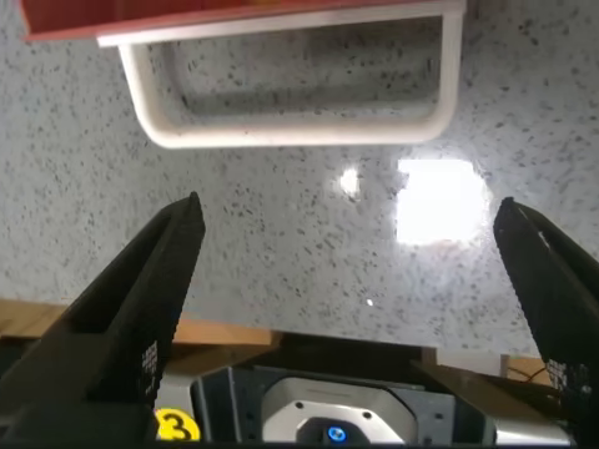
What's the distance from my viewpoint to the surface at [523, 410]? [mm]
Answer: Close to 307 mm.
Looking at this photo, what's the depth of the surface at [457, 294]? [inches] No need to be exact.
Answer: 9 in from the camera.
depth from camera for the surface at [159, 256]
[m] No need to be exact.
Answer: The surface at [159, 256] sits about 0.09 m away.
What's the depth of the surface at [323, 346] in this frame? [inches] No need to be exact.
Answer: Maybe 15 in.
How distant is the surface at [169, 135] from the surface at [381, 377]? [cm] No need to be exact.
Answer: I'd say 27 cm.
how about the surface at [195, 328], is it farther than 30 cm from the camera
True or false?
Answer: true
